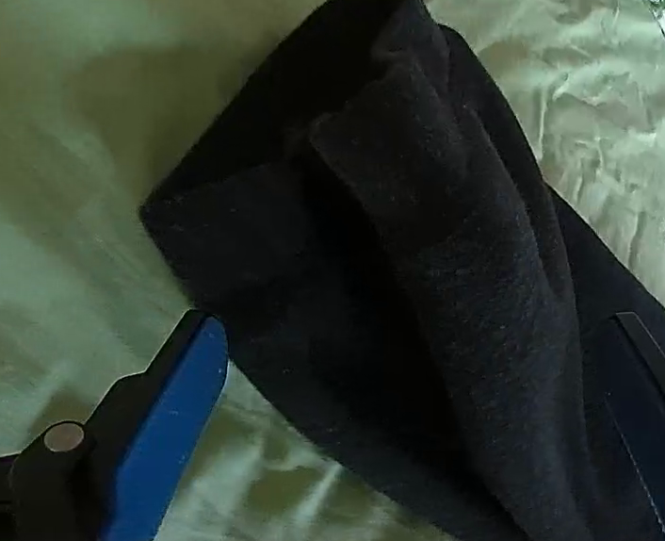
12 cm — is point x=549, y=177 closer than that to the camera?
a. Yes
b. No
b
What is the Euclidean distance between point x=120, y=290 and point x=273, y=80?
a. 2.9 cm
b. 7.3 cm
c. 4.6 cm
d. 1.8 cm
b
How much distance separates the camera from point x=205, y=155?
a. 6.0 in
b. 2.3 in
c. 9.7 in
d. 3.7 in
a
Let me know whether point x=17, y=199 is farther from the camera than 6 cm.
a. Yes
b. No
a
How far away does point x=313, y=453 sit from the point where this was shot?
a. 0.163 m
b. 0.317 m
a
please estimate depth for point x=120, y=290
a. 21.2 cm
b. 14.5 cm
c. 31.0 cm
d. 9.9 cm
b
